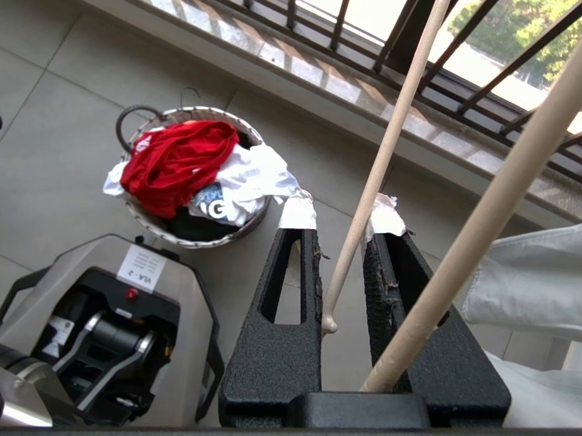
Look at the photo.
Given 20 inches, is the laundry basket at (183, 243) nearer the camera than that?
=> no
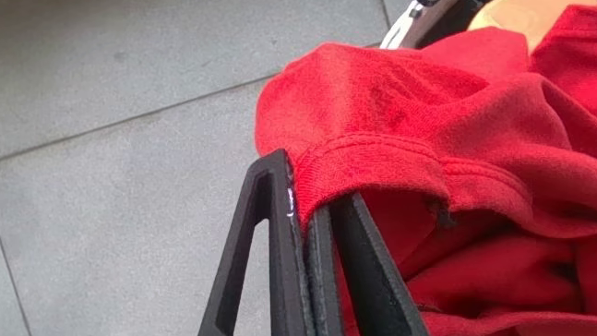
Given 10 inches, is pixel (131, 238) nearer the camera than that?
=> no
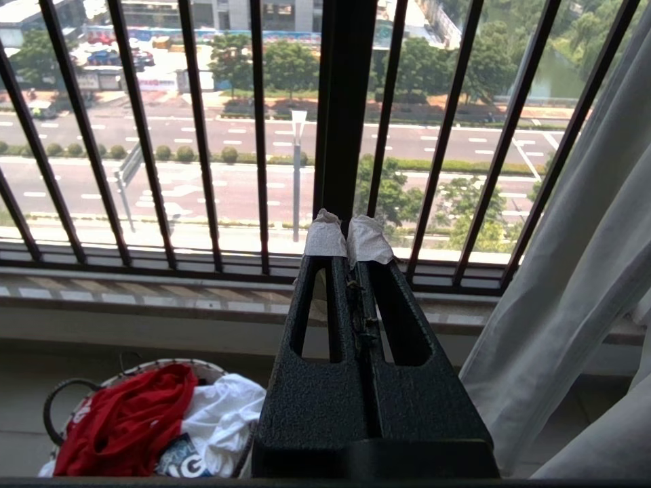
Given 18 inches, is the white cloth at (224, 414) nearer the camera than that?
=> no
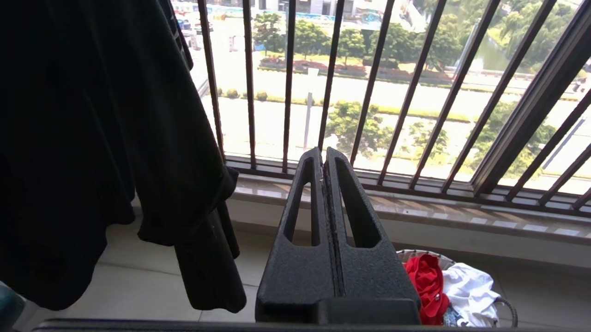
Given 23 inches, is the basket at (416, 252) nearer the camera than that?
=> no
